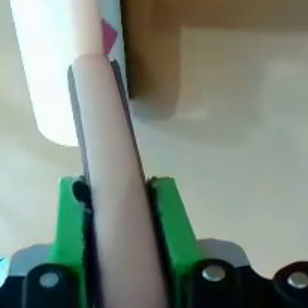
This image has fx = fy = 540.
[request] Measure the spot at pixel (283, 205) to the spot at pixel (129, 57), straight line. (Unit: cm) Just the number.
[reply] 9
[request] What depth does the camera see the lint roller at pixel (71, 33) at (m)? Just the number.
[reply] 0.18
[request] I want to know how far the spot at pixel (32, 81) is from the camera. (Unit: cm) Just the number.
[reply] 21
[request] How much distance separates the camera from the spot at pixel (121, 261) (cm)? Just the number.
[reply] 13
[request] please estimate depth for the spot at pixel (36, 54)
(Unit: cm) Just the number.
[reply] 20
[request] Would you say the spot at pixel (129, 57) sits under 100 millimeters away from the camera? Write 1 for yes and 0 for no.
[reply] 0
